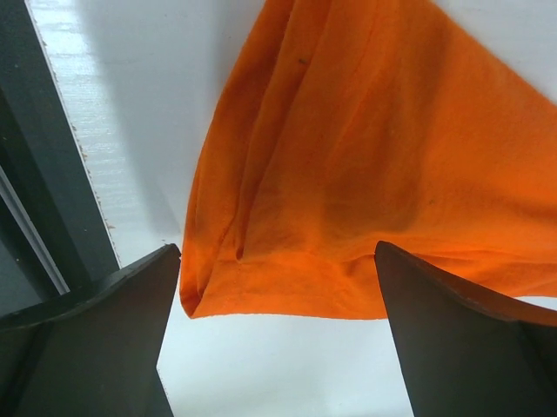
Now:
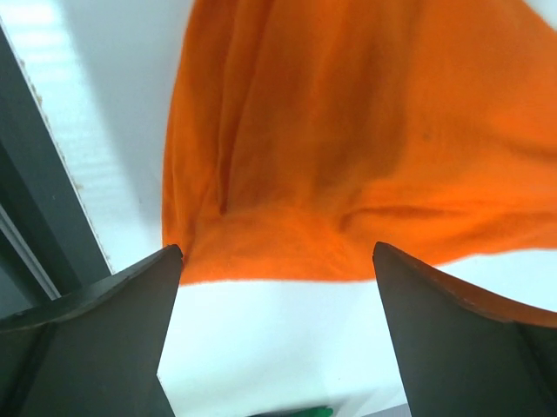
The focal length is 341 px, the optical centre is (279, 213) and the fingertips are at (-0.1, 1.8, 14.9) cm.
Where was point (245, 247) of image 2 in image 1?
[257, 285]
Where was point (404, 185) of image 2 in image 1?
[411, 236]
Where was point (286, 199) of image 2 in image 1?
[299, 245]
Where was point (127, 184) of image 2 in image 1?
[153, 227]
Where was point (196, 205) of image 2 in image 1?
[214, 247]
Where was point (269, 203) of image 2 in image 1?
[282, 249]
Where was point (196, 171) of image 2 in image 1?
[216, 219]
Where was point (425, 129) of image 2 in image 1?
[432, 193]
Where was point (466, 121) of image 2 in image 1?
[472, 186]
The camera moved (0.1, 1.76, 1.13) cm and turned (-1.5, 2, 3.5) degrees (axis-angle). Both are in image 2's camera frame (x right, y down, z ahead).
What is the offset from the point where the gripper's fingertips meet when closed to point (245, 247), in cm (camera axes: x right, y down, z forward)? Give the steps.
Same point in image 1: (257, 285)
Lens distortion: small
Without the rotation = (257, 285) rotated by (1.5, -2, -3.5) degrees = (249, 277)
Disparity in y = 277 - 247 = 30 px
Pixels from centre = 277 - 213 = 64 px
Depth = (focal length × move down - pixels from centre × move ahead) / disparity = (341 × 1.76 - 64 × 1.13) / 30 = (600.16 - 72.32) / 30 = 527.84 / 30 = 17.6 cm
Right of the camera = (x - centre x) × depth / focal length = (245 - 279) × 17.6 / 341 = -1.8 cm
Down from the camera = (y - centre y) × depth / focal length = (247 - 213) × 17.6 / 341 = 1.8 cm
From the fingertips = (right, down, depth) - fingertips = (-1.8, 1.8, 17.6) - (-0.1, 1.8, 14.9) = (-1.7, 0.0, 2.7) cm
Would the fingertips close on that exact spot? no
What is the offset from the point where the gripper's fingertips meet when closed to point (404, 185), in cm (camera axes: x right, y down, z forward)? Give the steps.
Same point in image 1: (411, 236)
Lens distortion: small
Without the rotation = (411, 236) rotated by (1.5, -2, -3.5) degrees = (398, 219)
Disparity in y = 219 - 185 = 34 px
Pixels from centre = 219 - 213 = 6 px
Depth = (focal length × move down - pixels from centre × move ahead) / disparity = (341 × 1.76 - 6 × 1.13) / 34 = (600.16 - 6.78) / 34 = 593.38 / 34 = 17.5 cm
Right of the camera = (x - centre x) × depth / focal length = (404 - 279) × 17.5 / 341 = 6.4 cm
Down from the camera = (y - centre y) × depth / focal length = (185 - 213) × 17.5 / 341 = -1.4 cm
From the fingertips = (right, down, depth) - fingertips = (6.4, -1.4, 17.5) - (-0.1, 1.8, 14.9) = (6.5, -3.2, 2.6) cm
Would the fingertips close on that exact spot? no
